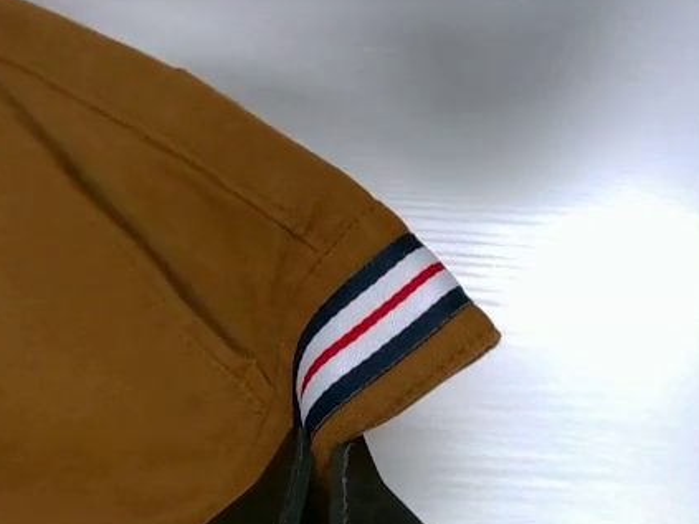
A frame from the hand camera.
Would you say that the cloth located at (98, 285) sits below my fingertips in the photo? no
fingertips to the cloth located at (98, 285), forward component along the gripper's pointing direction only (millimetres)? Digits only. 81
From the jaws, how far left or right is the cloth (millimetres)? left by 82
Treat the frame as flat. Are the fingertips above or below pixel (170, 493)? above
